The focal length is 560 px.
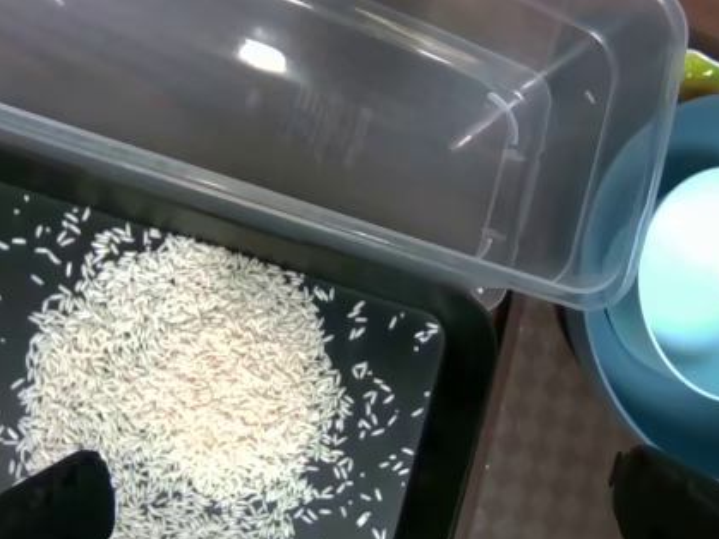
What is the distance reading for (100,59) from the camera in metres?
0.27

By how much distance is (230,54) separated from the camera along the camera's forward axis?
11.09 inches

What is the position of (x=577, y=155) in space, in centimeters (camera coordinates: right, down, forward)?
(10.0, -5.3, 25.7)

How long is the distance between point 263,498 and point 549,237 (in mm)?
185

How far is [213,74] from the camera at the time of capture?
279 mm

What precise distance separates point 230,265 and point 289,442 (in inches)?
3.58

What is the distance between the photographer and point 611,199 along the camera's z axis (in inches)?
8.73

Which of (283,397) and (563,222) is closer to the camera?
(563,222)

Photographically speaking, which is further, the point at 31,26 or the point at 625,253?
the point at 31,26

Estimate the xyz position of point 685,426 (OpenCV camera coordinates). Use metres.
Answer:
(0.177, 0.085, 0.299)

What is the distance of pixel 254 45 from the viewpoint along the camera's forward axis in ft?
0.93

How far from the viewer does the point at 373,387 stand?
0.28 m

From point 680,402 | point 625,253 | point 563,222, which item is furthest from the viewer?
point 680,402

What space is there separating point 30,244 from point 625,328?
292 millimetres

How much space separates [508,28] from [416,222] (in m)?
0.10

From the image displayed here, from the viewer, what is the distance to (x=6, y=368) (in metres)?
0.25

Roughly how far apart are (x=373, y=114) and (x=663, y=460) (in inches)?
9.45

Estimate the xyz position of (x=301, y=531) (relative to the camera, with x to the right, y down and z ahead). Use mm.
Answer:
(-29, 129, 270)

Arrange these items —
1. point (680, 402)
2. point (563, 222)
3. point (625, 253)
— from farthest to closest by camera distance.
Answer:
point (680, 402) > point (563, 222) > point (625, 253)

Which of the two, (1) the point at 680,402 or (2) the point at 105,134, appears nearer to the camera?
(2) the point at 105,134

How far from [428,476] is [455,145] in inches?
6.87

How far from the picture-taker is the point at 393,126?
0.29 m

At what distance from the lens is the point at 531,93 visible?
1.008 ft
